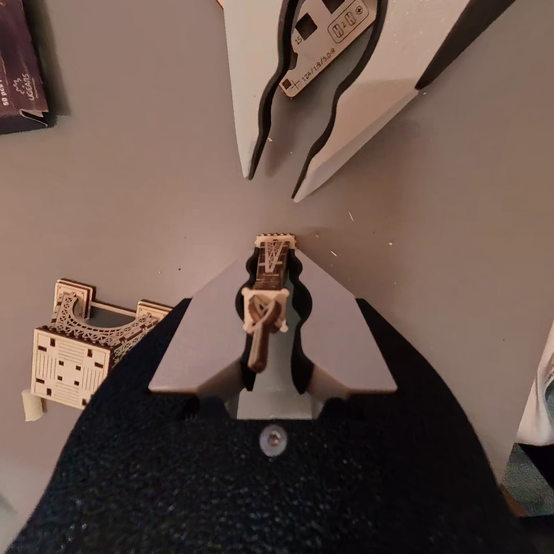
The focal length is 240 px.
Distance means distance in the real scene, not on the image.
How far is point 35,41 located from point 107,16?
47 mm

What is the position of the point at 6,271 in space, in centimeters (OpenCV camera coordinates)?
(-19.6, -0.4, 17.0)

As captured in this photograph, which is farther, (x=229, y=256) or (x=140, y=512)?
(x=229, y=256)

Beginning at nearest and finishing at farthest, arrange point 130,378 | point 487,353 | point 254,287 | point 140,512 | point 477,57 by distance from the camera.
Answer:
point 140,512 < point 130,378 < point 254,287 < point 477,57 < point 487,353

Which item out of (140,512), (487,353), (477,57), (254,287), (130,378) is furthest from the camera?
(487,353)

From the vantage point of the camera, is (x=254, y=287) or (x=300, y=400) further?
(x=300, y=400)

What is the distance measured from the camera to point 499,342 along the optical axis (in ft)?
0.572

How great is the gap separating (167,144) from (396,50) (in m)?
0.132

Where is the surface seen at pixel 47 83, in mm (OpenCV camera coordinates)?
(-141, -119, 144)

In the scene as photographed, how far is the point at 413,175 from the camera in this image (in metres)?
0.152

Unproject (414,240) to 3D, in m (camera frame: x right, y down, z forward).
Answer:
(0.093, -0.025, 0.160)

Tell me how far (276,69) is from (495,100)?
146mm

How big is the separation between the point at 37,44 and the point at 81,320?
0.562ft

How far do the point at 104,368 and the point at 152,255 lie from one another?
7.6 cm

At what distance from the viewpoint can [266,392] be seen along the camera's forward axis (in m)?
0.187

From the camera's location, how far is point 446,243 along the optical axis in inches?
6.32

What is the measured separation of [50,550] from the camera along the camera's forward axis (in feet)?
0.122

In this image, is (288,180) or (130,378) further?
(288,180)

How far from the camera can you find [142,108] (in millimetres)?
147

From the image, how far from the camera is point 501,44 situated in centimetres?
13.6

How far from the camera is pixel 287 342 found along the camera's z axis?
178mm

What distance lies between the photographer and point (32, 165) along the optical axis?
6.08 inches

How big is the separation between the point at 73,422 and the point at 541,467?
629mm
